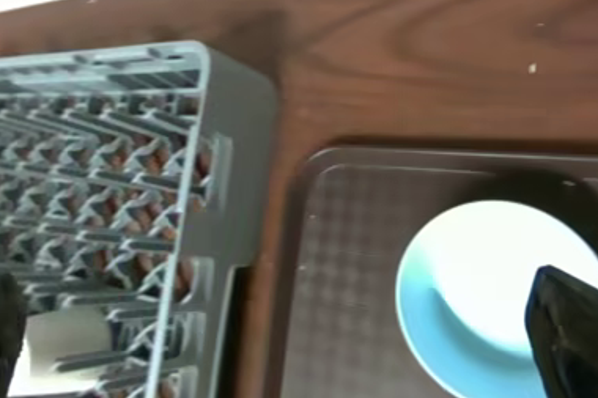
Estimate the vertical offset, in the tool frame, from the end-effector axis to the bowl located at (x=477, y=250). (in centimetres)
14.7 cm down.
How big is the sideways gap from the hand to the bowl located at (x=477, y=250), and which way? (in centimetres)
14.2 cm right.
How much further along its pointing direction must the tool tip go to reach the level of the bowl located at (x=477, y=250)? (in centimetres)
20.7 cm.
